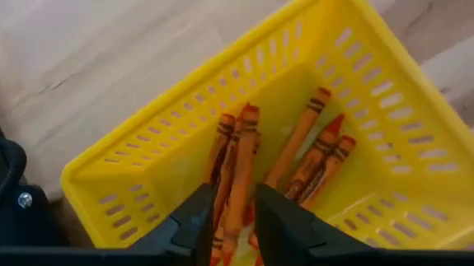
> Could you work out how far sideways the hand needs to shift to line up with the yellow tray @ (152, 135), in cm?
Left 4.0 centimeters
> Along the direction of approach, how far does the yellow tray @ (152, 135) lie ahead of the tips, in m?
0.035 meters
